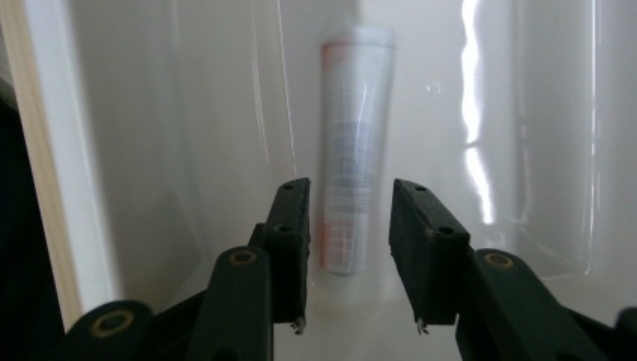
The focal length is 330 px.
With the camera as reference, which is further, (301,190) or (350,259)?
(350,259)

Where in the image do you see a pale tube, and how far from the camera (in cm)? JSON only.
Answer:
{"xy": [353, 151], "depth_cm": 17.1}

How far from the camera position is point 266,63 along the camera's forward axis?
0.17m

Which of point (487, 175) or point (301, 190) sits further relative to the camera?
point (487, 175)

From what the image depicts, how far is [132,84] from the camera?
7.07 inches

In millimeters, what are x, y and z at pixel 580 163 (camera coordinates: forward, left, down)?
(167, -136, -9)

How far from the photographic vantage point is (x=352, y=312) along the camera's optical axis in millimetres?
187

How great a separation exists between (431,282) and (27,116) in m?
0.23

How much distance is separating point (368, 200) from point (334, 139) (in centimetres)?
3.8

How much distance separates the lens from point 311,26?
168 millimetres

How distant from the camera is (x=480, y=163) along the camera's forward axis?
17.0 centimetres

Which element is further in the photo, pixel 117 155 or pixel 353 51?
pixel 117 155

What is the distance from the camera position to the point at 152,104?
0.591 feet

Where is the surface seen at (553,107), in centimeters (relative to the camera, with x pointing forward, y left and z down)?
(16.4, -12.0, -3.7)

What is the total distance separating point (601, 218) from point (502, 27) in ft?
0.37

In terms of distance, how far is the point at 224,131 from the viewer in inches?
7.04

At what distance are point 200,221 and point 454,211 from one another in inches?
5.56

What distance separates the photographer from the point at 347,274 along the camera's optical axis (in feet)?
0.59
